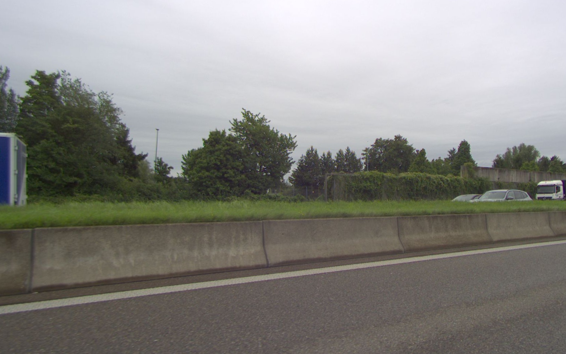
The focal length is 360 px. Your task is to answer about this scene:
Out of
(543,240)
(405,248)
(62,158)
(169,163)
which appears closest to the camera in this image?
(405,248)

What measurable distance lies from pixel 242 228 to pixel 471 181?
2241 inches

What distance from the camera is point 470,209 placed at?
10.0 metres

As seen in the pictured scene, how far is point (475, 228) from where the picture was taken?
32.0 ft

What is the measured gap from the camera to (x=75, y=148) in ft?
41.8

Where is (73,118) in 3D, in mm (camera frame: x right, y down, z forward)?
(-18613, -4979, 32688)

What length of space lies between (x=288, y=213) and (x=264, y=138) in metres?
35.5

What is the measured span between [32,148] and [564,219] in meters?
18.5

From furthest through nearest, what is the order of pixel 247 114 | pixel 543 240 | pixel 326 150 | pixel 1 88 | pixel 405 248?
pixel 326 150 > pixel 247 114 > pixel 1 88 > pixel 543 240 > pixel 405 248

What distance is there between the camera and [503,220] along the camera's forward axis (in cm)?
1047

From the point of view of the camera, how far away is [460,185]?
53768mm

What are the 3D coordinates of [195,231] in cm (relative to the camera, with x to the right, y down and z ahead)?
(-148, 88, 608)

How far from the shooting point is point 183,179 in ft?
130

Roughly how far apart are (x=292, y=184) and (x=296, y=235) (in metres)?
58.6

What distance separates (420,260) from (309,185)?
55.1 meters

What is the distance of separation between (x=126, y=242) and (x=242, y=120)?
37.5 metres

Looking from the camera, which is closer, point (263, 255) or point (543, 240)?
point (263, 255)

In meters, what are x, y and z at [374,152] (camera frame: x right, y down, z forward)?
(18.70, -4.87, 71.79)

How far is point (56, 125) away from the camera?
3408 centimetres

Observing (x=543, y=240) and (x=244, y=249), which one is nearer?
(x=244, y=249)

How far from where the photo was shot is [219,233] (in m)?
6.29

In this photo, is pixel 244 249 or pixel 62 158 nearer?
pixel 244 249

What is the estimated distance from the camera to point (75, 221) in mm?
5544
